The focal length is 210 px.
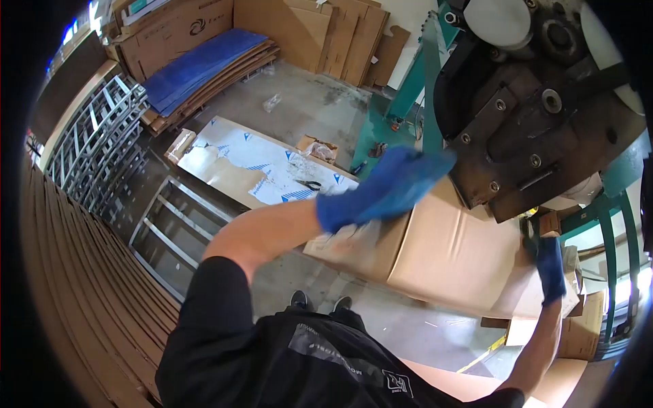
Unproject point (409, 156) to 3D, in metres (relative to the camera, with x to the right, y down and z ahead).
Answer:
(0.075, -0.051, 0.208)

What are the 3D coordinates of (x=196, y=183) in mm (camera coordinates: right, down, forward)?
(-1039, -161, 1273)

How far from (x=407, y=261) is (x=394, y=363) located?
21.8cm

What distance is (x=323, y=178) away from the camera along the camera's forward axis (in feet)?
4.23

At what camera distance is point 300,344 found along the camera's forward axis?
0.21m

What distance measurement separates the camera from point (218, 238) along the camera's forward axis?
0.811ft

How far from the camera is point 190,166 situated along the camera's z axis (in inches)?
45.81

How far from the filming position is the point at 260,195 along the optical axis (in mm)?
1187

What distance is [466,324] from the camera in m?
1.34

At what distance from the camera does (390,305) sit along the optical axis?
4.198ft

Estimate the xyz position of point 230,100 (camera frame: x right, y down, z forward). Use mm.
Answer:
(-1028, -1007, 1630)

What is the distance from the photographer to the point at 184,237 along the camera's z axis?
1.07 meters

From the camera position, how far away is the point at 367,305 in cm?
125.2
